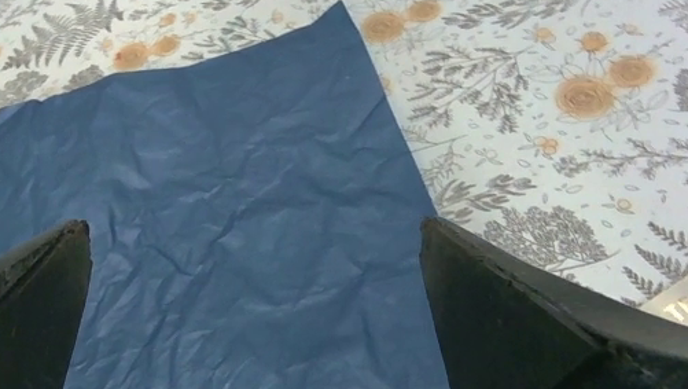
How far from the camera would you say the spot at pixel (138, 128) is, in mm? That's 522 mm.
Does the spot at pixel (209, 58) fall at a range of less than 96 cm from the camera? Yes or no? Yes.
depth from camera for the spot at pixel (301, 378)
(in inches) The depth is 16.3 in.
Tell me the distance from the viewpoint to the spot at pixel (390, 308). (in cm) Close to 42.8 cm.
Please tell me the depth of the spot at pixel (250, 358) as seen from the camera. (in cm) The camera is 42.4 cm from the spot at pixel (250, 358).
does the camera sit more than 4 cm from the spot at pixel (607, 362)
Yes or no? Yes.
